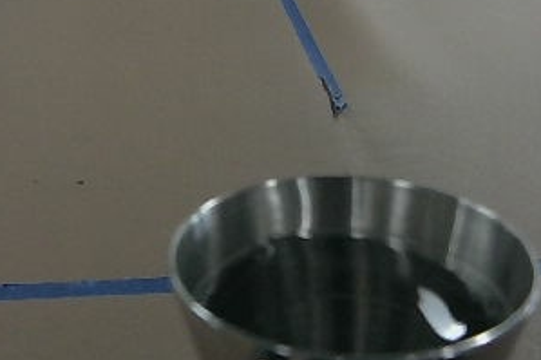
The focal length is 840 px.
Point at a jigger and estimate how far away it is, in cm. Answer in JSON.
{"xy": [355, 308], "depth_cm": 19.8}
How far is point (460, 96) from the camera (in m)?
0.519
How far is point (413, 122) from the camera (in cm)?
48.4
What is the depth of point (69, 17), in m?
0.621
